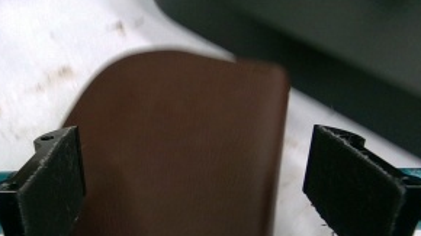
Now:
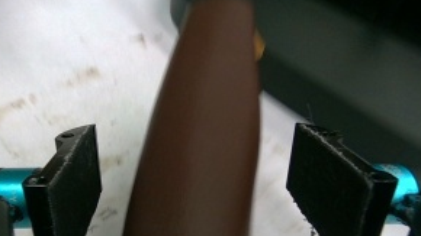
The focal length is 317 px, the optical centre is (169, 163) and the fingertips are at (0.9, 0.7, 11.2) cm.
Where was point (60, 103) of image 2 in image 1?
[28, 112]
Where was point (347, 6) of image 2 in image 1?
out of view
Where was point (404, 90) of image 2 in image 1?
out of view
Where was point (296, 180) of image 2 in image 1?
[315, 183]
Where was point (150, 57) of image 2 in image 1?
[130, 45]
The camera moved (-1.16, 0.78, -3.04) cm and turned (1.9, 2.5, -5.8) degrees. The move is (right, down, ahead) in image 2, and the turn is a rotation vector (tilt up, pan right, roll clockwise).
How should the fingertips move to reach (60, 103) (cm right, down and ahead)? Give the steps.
Same point in image 1: (28, 112)
Lens distortion: small
With the camera's turn undone = (28, 112) rotated by (-1.9, -2.5, 5.8) degrees = (17, 107)
Disparity in x = 17 - 60 = -43 px
Pixels from centre = 17 - 169 = -152 px
Depth = (focal length * move right - pixels from centre * move ahead) / disparity = (317 * (-1.16) - (-152) * (-3.04)) / (-43) = (-367.72 - 462.08) / (-43) = -829.8 / (-43) = 19.3 cm
Right of the camera = (x - centre x) * depth / focal length = (60 - 169) * 19.3 / 317 = -6.6 cm
Down from the camera = (y - centre y) * depth / focal length = (103 - 163) * 19.3 / 317 = -3.7 cm
Offset = (right, down, depth) - fingertips = (-6.6, -3.7, 19.3) - (0.9, 0.7, 11.2) = (-7.5, -4.4, 8.1) cm
If I closed now, would that point be between the fingertips? no
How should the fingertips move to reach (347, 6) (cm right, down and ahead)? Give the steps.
Same point in image 1: out of view, so can't triangulate
Depth: about 26.8 cm
Right of the camera: about 15.3 cm
Down from the camera: about -13.5 cm
Offset = (right, down, depth) - fingertips = (15.3, -13.5, 26.8) - (0.9, 0.7, 11.2) = (14.4, -14.2, 15.6) cm
If I closed now, would that point be between the fingertips? no
